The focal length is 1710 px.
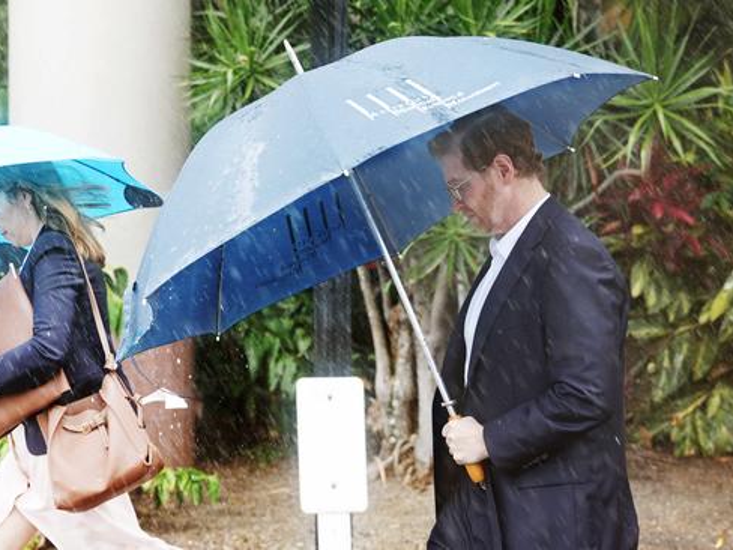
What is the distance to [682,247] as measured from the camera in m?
10.2

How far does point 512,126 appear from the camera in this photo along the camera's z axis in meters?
4.28

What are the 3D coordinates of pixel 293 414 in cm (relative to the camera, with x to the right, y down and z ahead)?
(-46, 88, 1077)

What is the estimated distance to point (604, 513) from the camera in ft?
13.8

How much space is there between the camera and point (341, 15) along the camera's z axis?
5062 mm

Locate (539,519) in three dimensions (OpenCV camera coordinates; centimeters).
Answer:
(43, 60, 420)

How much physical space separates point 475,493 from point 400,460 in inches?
220

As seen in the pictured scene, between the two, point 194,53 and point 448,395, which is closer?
point 448,395

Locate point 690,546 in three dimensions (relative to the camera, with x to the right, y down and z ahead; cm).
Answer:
(163, 137, 865)

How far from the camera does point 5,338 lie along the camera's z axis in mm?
5425

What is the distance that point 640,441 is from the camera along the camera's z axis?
10.7 metres

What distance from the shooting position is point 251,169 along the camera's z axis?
159 inches

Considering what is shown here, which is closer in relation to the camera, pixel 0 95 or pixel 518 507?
pixel 518 507

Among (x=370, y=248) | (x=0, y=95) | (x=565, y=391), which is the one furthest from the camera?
(x=0, y=95)

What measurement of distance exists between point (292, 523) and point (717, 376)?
2817 millimetres

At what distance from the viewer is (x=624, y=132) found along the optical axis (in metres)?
10.1

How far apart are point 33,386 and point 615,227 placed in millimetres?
5493

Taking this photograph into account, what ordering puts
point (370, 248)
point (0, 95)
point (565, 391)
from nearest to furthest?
point (565, 391) → point (370, 248) → point (0, 95)

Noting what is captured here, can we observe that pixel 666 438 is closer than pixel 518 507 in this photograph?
No

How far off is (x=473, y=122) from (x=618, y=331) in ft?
2.07

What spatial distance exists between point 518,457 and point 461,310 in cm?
50

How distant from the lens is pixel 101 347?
17.9 ft

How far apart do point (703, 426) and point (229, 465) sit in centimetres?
289
